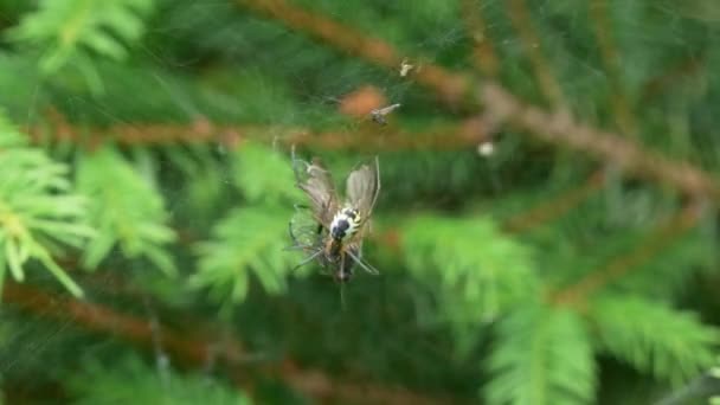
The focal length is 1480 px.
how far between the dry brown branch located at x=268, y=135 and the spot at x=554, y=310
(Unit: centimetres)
roughly 7.8 centimeters
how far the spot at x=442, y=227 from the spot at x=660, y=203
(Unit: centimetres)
roughly 7.8 centimeters
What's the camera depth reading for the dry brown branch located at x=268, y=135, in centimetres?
roughly 32.5 centimeters
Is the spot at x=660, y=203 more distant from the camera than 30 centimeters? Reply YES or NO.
YES
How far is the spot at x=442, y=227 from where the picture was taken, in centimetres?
roughly 34.0 centimeters
